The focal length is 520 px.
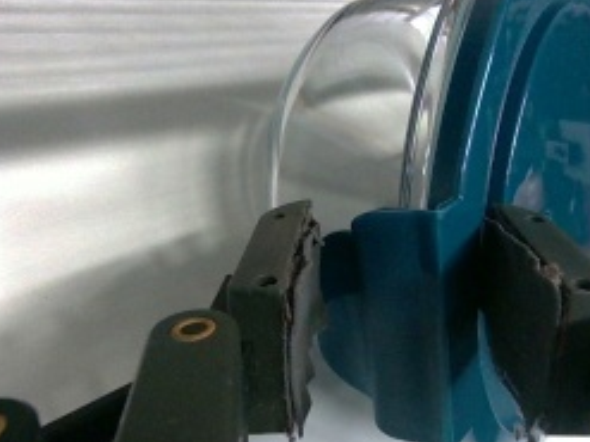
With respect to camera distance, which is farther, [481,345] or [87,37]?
[87,37]

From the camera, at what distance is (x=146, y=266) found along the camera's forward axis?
0.150 metres

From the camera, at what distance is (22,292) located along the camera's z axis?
5.15 inches

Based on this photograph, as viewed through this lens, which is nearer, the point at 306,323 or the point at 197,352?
the point at 197,352

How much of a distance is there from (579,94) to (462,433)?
0.122 metres

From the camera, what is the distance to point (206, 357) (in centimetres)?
6.5

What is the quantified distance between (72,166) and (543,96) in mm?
138

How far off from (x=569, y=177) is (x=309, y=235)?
0.117 metres

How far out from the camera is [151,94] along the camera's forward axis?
18.7cm

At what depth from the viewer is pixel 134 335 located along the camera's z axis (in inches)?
5.45

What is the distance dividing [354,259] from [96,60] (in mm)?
126

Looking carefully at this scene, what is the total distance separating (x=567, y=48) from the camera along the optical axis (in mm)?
149

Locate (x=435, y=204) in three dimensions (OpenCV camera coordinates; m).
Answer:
(0.026, -0.003, 0.092)

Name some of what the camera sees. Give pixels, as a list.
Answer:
- clear bowl (349, 96)

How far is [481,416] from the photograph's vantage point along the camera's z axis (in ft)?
0.372

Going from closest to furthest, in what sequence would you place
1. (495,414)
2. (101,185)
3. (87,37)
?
(495,414) < (101,185) < (87,37)

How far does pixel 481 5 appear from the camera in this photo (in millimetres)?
95

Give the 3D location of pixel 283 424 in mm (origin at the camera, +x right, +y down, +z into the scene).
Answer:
(-2, 31, 80)
